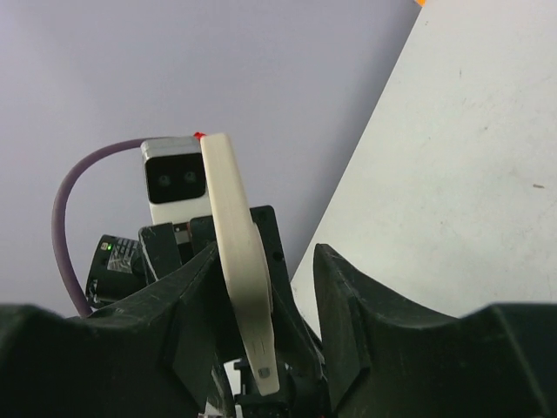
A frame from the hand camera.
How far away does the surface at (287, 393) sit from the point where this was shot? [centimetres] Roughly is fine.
49cm.
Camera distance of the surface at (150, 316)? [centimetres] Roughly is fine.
7cm.
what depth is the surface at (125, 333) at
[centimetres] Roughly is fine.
5cm.
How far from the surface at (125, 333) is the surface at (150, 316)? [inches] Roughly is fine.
1in.
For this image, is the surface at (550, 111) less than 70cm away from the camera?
Yes.
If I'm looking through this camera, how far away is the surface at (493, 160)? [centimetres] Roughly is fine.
45cm.
